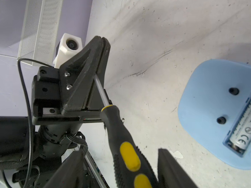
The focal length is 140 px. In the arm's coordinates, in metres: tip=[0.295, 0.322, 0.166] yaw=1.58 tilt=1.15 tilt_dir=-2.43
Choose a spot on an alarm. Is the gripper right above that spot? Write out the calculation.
Alarm: at (209, 110)
Going straight down, the gripper lands at: (203, 146)
Error right in the picture ≈ 0.012 m
Error up in the picture ≈ 0.035 m
Picture right, in the arm's axes = (cos(yaw), sin(yaw)) = (cos(1.58), sin(1.58)) = (-0.009, 1.000)
Picture up, in the arm's axes = (-sin(yaw), cos(yaw)) = (-1.000, -0.009)
Move = error right × picture right + error up × picture up = 0.012 × (-0.009, 1.000) + 0.035 × (-1.000, -0.009) = (-0.035, 0.012) m
Goal = tip + move = (0.295, 0.322) + (-0.035, 0.012) = (0.260, 0.334) m
Length of the move = √((-0.035)² + 0.012²) = 0.037 m
Lined up (within 0.02 m)? 0.037 ≥ 0.02, so no
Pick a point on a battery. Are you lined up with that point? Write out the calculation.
Battery: at (249, 122)
Going straight down, the gripper lands at: (203, 146)
Error right in the picture ≈ 0.043 m
Error up in the picture ≈ 0.024 m
Picture right, in the arm's axes = (cos(yaw), sin(yaw)) = (cos(1.58), sin(1.58)) = (-0.009, 1.000)
Picture up, in the arm's axes = (-sin(yaw), cos(yaw)) = (-1.000, -0.009)
Move = error right × picture right + error up × picture up = 0.043 × (-0.009, 1.000) + 0.024 × (-1.000, -0.009) = (-0.024, 0.043) m
Goal = tip + move = (0.295, 0.322) + (-0.024, 0.043) = (0.271, 0.365) m
Length of the move = √((-0.024)² + 0.043²) = 0.049 m
Lined up (within 0.02 m)? 0.049 ≥ 0.02, so no
